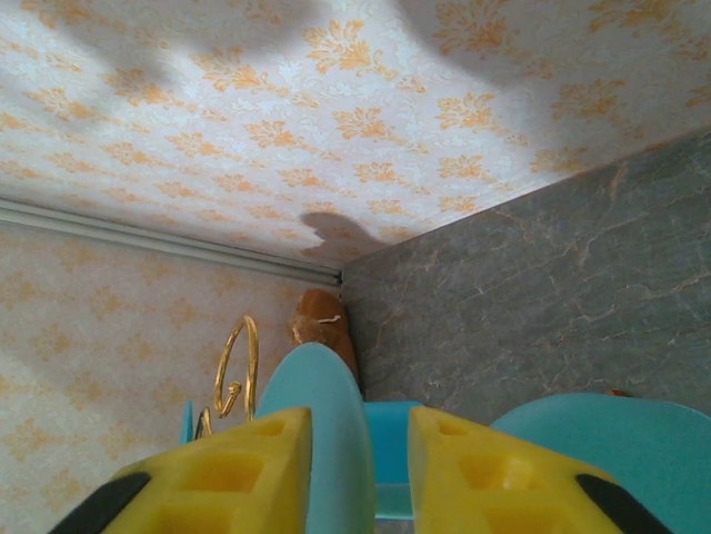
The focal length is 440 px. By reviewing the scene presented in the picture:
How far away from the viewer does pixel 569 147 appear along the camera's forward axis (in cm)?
40.6

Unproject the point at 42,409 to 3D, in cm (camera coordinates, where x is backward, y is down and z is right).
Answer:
(-65.1, 22.2, -48.0)

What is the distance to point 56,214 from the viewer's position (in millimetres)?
684

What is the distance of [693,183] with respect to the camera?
35.1 cm

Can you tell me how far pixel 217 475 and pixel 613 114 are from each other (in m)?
0.40

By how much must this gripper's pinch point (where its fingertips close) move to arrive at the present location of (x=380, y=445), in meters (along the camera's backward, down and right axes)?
(-0.198, 0.087, 0.013)

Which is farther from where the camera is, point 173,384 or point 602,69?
point 173,384

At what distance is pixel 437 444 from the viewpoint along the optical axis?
2.85 inches

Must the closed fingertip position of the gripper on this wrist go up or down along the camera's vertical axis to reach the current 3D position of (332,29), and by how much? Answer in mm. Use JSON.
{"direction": "up", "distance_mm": 194}

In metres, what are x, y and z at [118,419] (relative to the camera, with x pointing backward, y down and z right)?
(-0.698, 0.254, -0.392)

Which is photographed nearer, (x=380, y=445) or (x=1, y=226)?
(x=380, y=445)

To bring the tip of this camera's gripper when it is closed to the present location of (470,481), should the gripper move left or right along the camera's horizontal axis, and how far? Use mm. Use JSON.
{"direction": "right", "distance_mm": 18}

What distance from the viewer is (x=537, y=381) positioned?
441 millimetres

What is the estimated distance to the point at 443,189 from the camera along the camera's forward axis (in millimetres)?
517

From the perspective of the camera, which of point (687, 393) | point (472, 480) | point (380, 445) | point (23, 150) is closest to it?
point (472, 480)

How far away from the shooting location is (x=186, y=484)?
0.210 ft

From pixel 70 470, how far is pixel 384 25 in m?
0.75

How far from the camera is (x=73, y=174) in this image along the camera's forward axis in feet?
1.82

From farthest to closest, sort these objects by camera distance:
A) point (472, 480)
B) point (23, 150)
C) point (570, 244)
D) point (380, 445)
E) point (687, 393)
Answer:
1. point (23, 150)
2. point (570, 244)
3. point (687, 393)
4. point (380, 445)
5. point (472, 480)

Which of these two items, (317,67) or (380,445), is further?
(317,67)

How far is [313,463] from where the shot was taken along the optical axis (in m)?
0.09

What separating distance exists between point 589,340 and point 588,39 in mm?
258

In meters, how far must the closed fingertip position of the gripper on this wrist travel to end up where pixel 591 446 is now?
0.09

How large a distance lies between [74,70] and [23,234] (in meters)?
0.45

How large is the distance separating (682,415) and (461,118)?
0.945 feet

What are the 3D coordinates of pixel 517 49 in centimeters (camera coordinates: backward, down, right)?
(-29.8, -14.8, 10.9)

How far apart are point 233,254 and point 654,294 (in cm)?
66.7
